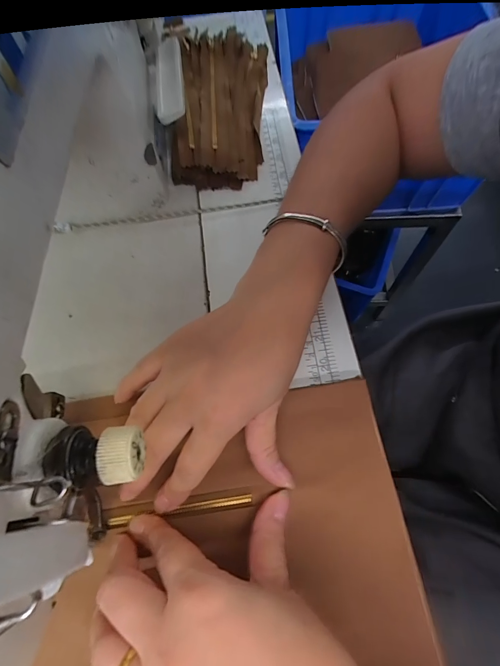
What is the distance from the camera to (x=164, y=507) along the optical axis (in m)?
0.222

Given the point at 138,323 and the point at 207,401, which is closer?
the point at 207,401

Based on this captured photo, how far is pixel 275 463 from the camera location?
0.222m

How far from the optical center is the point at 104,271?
12.09 inches

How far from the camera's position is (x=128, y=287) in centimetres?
30.2

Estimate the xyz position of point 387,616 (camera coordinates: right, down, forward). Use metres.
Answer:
(0.081, 0.167, 0.198)

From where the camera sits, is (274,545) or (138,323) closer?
(274,545)

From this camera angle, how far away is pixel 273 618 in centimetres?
14.8

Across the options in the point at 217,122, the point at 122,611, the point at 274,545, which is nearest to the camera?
the point at 122,611

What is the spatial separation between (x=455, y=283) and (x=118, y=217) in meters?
1.122

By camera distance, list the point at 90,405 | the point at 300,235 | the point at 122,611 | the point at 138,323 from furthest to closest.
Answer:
the point at 138,323, the point at 90,405, the point at 300,235, the point at 122,611

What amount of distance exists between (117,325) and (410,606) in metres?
0.283

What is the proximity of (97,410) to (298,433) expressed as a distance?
0.151 metres

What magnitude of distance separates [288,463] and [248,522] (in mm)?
46

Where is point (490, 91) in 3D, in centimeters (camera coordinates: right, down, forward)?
(15.0, -15.1, 21.0)

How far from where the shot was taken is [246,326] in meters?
0.205

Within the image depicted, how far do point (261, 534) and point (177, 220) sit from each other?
270 mm

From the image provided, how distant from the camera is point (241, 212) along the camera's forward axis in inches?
12.90

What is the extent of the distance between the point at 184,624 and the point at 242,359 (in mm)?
125

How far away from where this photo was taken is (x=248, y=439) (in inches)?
8.91

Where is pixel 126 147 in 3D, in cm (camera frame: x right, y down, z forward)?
(-9.7, -14.6, 26.4)

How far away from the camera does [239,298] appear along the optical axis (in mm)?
215

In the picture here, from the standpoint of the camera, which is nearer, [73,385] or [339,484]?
[339,484]
